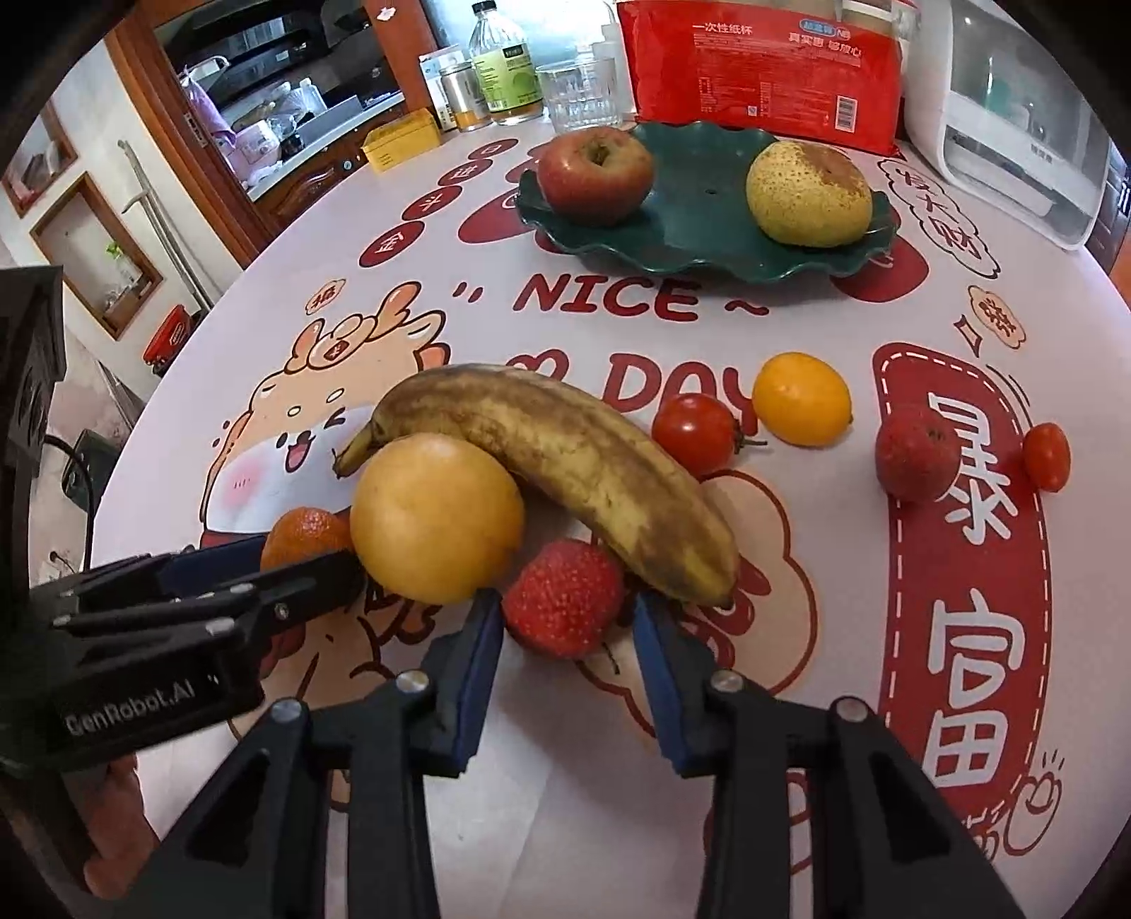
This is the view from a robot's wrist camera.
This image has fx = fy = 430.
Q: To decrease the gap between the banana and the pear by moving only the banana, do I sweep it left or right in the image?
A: right
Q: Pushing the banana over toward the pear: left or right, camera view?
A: right
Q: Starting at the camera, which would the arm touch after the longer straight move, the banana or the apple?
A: the apple
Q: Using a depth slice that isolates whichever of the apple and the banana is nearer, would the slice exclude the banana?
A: no
